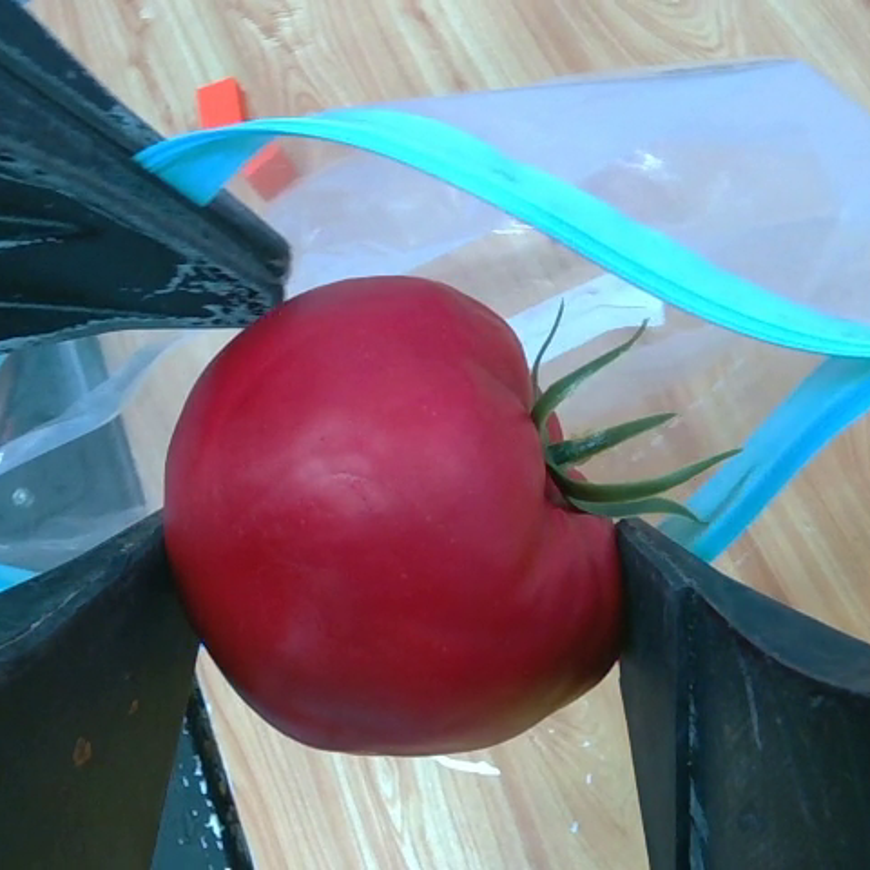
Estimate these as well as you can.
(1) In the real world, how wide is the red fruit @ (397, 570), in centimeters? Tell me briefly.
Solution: Width-wise, the red fruit @ (397, 570) comes in at 7.3 centimeters.
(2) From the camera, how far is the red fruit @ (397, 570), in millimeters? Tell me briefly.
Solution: From the viewpoint of this photo, the red fruit @ (397, 570) is 102 millimeters away.
